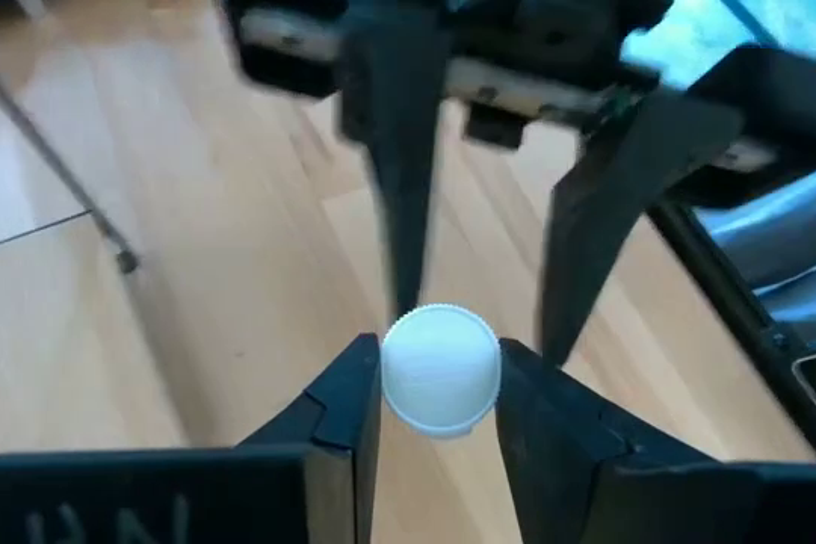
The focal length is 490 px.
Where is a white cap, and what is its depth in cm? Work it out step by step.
Position in the image: (438, 348)
Endpoints: (441, 304), (441, 437)
Apparent size = 437 − 304 = 133 px
True size ≈ 2.8 cm
Depth = focal length × true size / apparent size = 490 × 2.8 / 133 = 10.3 cm
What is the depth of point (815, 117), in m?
0.128
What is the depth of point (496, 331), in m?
0.269
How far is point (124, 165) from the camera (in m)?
0.278
